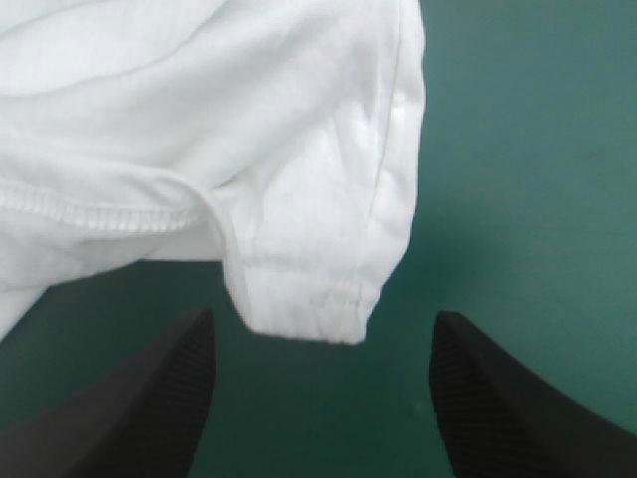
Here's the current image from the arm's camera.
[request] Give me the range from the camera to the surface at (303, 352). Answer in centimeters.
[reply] 17.5 centimeters
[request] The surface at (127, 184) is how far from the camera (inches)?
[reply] 4.9 inches
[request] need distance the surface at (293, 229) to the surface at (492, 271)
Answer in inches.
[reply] 2.7 inches
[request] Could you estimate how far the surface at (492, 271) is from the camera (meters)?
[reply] 0.165 meters
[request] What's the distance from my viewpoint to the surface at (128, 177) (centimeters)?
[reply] 12.3 centimeters
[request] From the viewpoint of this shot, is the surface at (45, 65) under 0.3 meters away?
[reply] yes
